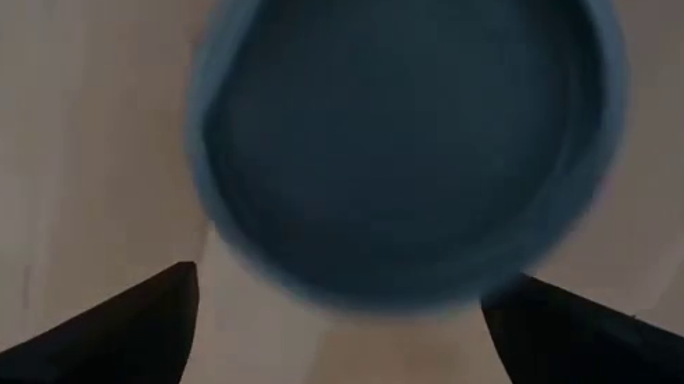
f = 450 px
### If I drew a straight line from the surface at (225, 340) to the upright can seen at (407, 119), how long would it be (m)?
That's roughly 0.113 metres.

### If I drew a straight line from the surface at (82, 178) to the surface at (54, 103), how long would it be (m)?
That's roughly 0.023 metres.

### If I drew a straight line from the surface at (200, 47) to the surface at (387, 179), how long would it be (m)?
That's roughly 0.075 metres.

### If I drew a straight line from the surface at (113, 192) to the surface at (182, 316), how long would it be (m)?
That's roughly 0.064 metres.

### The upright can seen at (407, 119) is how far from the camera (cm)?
Somewhere near 8.0 centimetres.

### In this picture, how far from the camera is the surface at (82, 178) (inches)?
I'd estimate 5.2 inches.

